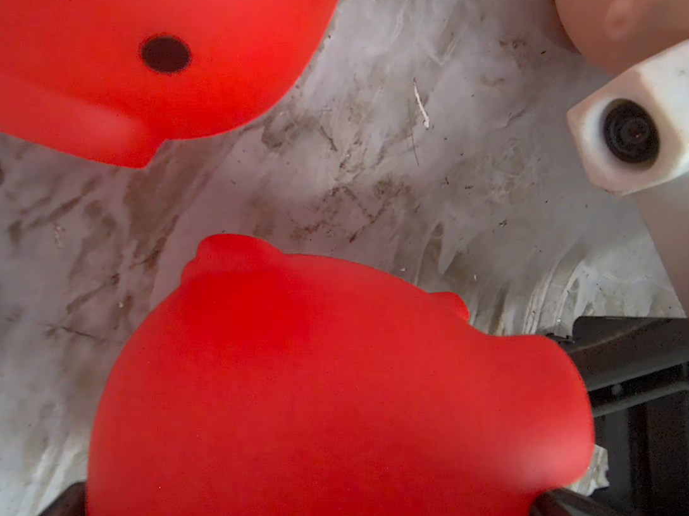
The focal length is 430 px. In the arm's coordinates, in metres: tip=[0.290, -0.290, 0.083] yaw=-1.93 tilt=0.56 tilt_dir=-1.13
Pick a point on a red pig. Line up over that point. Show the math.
Red pig: at (331, 403)
Where the gripper would land: (306, 500)
Error right in the image ≈ -0.003 m
Error up in the image ≈ 0.029 m
Image right, in the arm's axes = (cos(yaw), sin(yaw)) = (cos(-1.93), sin(-1.93)) = (-0.352, -0.936)
Image up, in the arm's axes = (-sin(yaw), cos(yaw)) = (0.936, -0.352)
Move = error right × image right + error up × image up = -0.003 × (-0.352, -0.936) + 0.029 × (0.936, -0.352) = (0.028, -0.007) m
Goal = tip + move = (0.290, -0.290) + (0.028, -0.007) = (0.318, -0.297) m
Distance to move = √(0.028² + (-0.007)²) = 0.029 m
Lined up before moving (within 0.02 m)? 0.029 ≥ 0.02, so no
